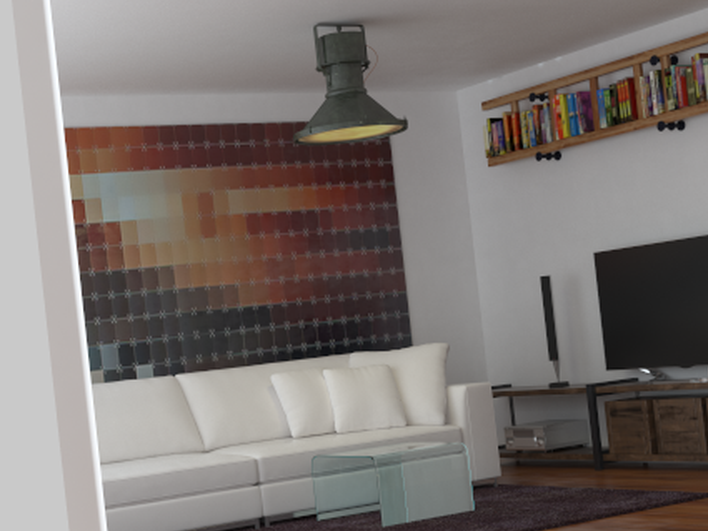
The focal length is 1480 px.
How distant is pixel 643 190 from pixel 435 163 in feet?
5.40

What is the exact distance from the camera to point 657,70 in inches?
335

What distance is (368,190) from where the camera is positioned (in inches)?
382

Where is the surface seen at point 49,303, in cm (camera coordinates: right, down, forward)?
(-78, 10, 374)

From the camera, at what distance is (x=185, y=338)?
8830mm

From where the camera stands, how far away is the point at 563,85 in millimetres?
9143

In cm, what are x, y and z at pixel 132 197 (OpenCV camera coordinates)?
(-131, -41, 872)

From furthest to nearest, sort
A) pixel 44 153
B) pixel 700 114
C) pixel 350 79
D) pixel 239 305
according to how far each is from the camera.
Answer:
1. pixel 239 305
2. pixel 700 114
3. pixel 350 79
4. pixel 44 153

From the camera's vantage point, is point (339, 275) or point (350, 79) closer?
point (350, 79)

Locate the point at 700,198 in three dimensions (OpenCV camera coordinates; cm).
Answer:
(191, -36, 853)

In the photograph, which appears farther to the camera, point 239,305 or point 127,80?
point 239,305

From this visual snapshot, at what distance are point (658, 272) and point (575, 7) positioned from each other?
5.27ft

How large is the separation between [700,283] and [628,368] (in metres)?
0.74

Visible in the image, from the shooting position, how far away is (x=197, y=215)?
896 centimetres

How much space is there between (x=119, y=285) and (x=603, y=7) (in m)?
3.10

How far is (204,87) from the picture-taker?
8844 mm

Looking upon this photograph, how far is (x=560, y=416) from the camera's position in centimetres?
955

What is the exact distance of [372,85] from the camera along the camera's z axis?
956cm

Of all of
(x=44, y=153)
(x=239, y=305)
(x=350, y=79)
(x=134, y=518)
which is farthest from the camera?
(x=239, y=305)

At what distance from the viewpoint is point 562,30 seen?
336 inches

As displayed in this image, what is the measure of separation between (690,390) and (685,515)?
7.07 ft

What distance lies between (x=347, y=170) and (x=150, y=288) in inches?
64.6

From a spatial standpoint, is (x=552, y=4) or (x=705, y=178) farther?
(x=705, y=178)
